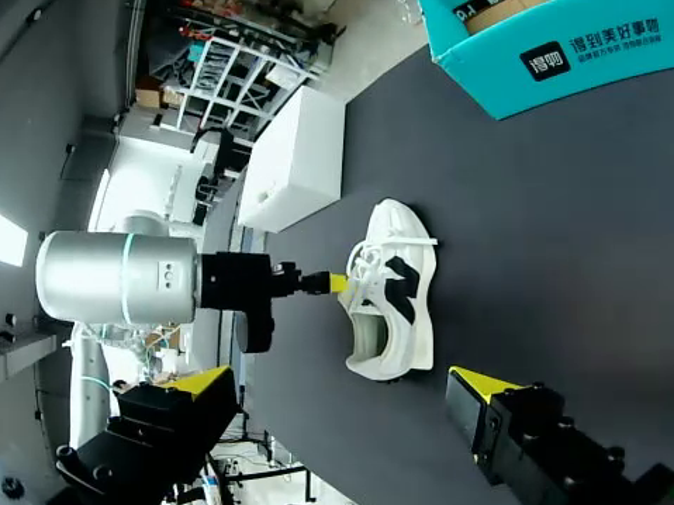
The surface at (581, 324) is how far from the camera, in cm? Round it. 24
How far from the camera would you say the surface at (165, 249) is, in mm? 262
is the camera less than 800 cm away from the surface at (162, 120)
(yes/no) Yes
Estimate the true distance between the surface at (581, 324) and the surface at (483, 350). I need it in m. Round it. 0.14
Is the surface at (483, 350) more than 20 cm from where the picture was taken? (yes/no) Yes
